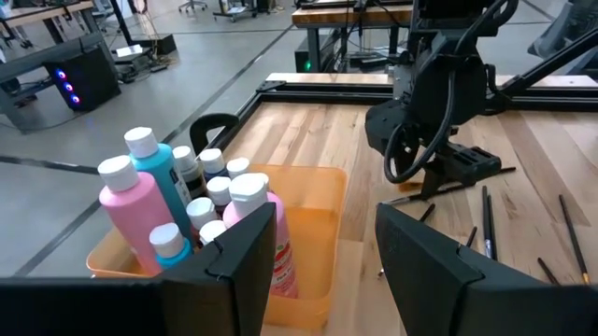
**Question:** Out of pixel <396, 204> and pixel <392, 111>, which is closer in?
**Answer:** Pixel <392, 111>

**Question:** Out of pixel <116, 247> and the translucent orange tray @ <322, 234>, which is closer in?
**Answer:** Pixel <116, 247>

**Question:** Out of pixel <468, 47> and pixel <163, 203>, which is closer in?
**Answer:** Pixel <468, 47>

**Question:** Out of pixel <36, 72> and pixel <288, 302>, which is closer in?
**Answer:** Pixel <288, 302>

